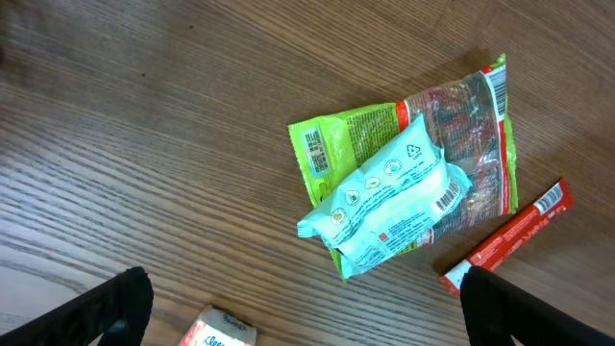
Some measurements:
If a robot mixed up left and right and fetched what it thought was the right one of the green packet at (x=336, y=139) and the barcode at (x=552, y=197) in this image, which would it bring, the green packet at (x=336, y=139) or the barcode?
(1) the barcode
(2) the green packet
2

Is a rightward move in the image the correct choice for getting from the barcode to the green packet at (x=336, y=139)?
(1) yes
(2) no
2

